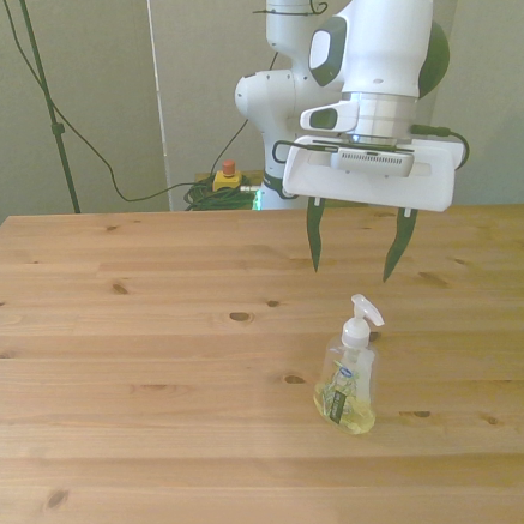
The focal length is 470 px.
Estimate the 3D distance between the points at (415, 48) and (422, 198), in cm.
16.3
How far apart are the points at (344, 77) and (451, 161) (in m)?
0.154
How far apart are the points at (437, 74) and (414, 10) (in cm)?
13.6
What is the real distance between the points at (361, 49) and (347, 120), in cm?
7.4
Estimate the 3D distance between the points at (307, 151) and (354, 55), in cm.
11.5
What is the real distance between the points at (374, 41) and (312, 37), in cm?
12.8
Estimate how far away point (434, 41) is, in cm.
58.2
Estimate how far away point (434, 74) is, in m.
0.591
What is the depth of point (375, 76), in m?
0.504
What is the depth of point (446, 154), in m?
0.524
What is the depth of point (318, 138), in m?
0.549
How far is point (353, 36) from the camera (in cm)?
51.5
